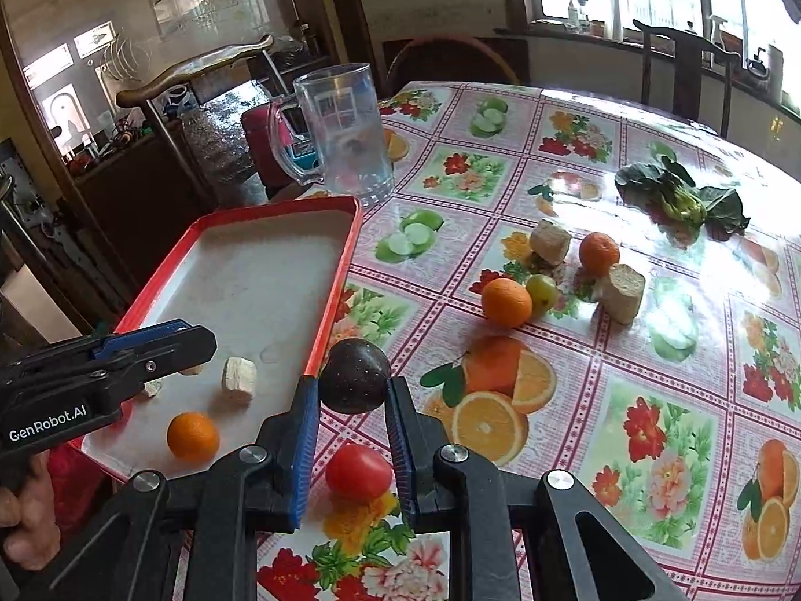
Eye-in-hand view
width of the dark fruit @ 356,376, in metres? 0.023 metres
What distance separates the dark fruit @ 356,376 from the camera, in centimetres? 11.8 centimetres
